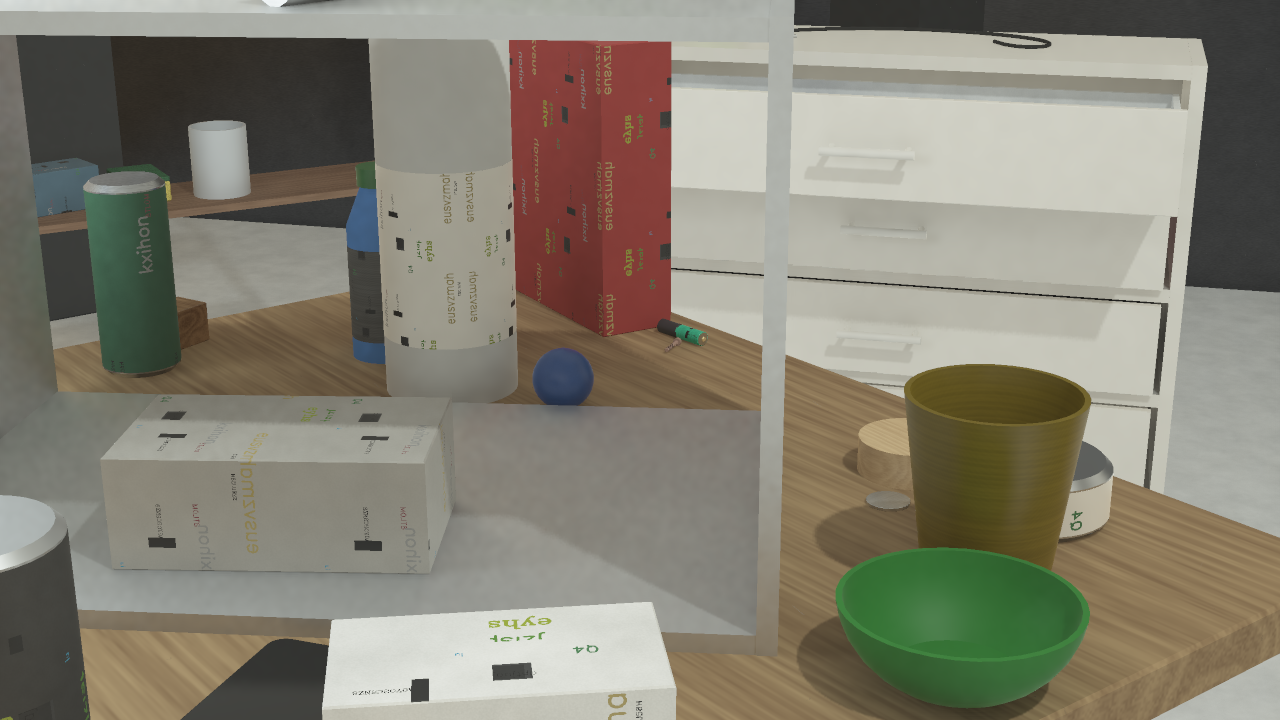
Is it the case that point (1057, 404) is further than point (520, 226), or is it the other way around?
point (520, 226)

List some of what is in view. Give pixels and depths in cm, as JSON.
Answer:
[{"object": "bowl", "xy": [961, 623], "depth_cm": 80.4}, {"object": "coin", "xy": [888, 501], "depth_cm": 96.0}]

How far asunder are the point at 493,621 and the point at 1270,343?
2984 millimetres

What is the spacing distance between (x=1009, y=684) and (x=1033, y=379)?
0.667 ft

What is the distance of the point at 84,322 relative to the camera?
11.476 feet

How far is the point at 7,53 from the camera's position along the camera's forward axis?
1.029 meters

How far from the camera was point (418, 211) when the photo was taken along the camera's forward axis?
107.0 cm

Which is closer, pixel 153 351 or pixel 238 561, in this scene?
pixel 238 561

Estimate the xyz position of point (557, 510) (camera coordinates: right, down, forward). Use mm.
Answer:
(-45, 82, 929)

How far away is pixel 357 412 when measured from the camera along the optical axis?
2.953ft

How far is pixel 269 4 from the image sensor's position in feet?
2.429

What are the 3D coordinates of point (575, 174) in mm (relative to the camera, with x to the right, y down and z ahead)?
(-47, -135, 1246)

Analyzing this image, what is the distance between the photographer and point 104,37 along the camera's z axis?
11.226 ft

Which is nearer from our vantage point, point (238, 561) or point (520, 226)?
point (238, 561)

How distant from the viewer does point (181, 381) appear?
3.810ft

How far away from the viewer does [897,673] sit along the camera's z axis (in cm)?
72.8

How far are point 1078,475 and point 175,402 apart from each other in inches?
19.05

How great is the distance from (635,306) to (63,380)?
0.404 m
